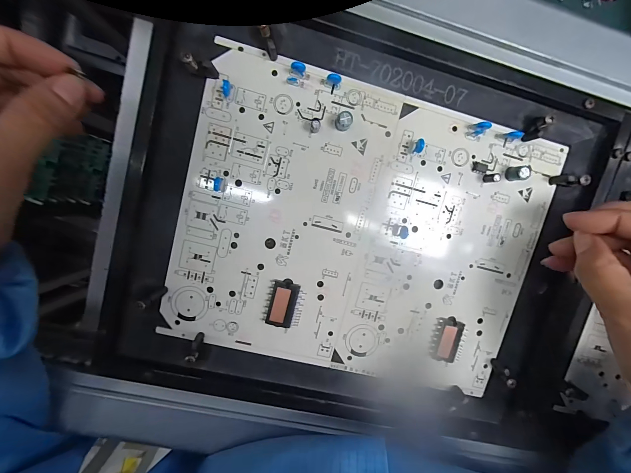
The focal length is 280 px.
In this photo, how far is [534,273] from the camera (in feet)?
0.723

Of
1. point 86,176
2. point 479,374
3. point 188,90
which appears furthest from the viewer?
point 86,176

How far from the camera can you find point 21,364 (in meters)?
0.182

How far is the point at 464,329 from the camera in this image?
22.3 cm

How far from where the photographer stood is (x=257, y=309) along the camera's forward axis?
21.0cm

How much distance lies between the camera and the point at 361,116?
19.7 centimetres

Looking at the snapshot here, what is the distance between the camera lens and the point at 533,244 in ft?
0.720

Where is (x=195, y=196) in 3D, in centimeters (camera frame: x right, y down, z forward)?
(-8.3, -2.7, 19.5)

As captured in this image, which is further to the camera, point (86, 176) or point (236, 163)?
point (86, 176)

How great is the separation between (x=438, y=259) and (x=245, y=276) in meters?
0.146

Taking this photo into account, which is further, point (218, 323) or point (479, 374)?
point (479, 374)

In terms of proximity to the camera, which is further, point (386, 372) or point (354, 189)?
point (386, 372)

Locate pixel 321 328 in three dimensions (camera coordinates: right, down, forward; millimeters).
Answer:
(5, 70, 216)

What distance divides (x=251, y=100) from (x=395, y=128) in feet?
0.330

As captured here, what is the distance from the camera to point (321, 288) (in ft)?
0.694

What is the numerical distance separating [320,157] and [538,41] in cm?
16.6

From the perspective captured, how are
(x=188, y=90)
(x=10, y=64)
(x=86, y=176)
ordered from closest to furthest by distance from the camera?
(x=10, y=64), (x=188, y=90), (x=86, y=176)

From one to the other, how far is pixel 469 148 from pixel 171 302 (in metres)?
0.243

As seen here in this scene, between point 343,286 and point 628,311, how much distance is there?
0.524 feet

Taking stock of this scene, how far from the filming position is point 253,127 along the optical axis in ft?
0.628

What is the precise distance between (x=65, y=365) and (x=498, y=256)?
0.331 m

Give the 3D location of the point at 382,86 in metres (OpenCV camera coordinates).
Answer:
(0.046, -0.103, 0.195)

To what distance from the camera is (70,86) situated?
145mm
